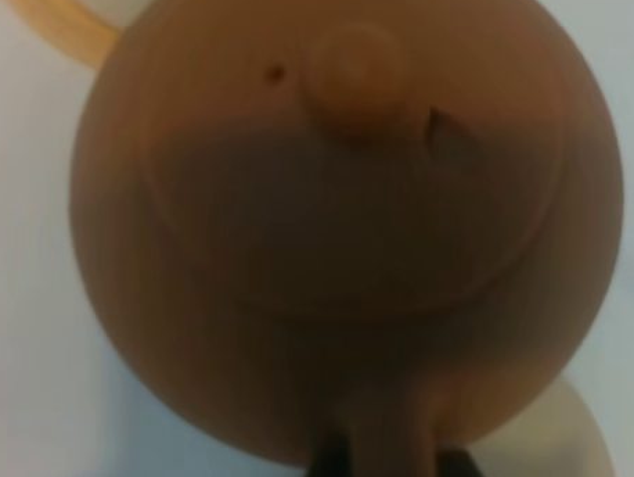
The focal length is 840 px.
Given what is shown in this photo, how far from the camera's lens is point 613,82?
1.005ft

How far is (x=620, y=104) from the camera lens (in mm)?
306

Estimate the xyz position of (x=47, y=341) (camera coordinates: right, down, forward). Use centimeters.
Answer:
(-5.6, 2.2, 18.1)

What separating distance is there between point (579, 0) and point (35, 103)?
0.200 metres

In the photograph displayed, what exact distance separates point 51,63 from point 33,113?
12 millimetres

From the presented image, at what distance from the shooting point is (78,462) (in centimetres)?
18.2

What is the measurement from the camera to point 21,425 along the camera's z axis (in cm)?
17.6

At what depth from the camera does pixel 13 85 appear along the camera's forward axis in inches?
7.21

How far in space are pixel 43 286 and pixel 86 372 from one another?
2.1 centimetres

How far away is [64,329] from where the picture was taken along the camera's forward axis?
0.183 meters

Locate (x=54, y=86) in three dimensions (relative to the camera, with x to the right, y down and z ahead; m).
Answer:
(-0.056, -0.032, 0.187)

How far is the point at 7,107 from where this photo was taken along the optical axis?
0.598 ft

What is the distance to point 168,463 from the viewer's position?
193 millimetres

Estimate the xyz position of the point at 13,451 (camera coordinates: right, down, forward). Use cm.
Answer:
(-6.1, 4.3, 17.5)

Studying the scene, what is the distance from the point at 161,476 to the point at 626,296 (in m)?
0.183

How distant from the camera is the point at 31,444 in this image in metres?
0.177
